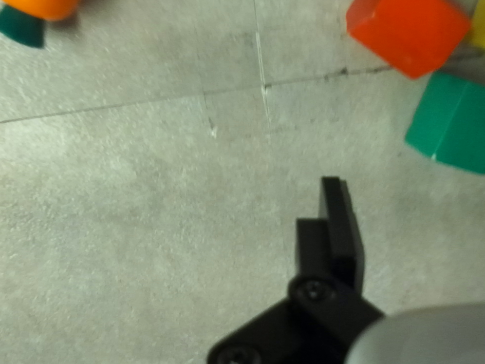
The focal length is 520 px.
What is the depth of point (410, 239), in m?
0.296
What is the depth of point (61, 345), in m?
0.286
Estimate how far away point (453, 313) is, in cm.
8.0
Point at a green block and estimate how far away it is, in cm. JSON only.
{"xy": [464, 116], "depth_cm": 23.9}
